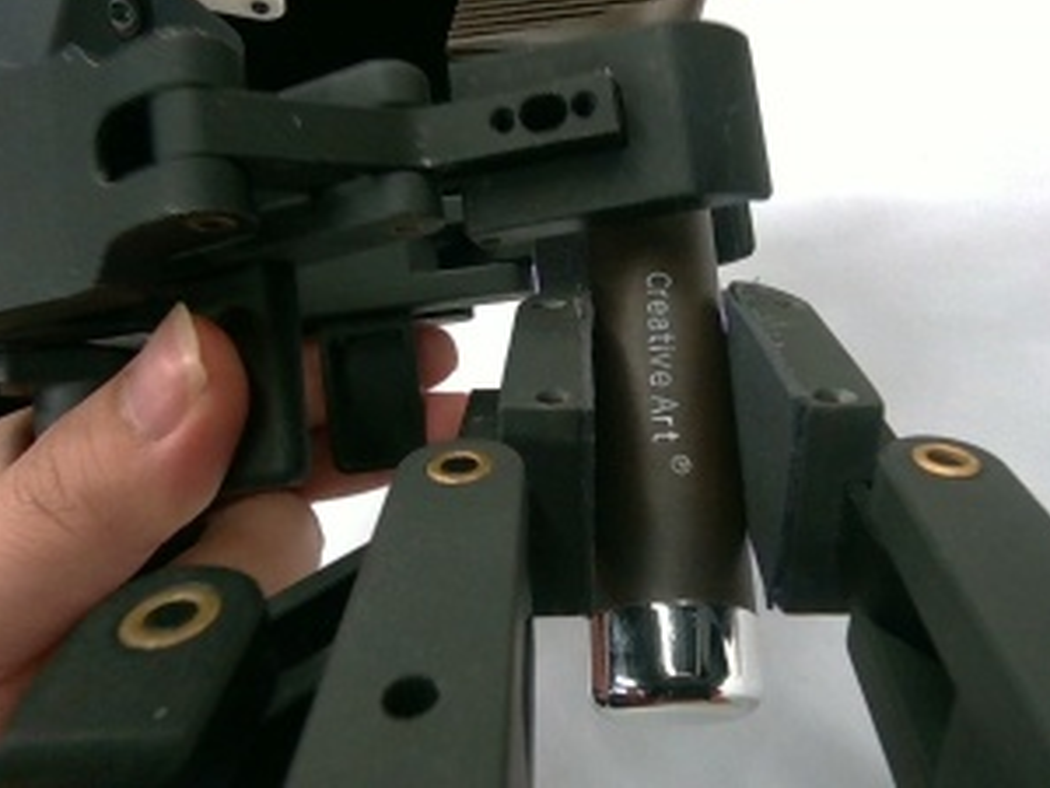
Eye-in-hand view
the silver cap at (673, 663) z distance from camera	8.2 cm
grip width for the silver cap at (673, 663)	1.1 cm
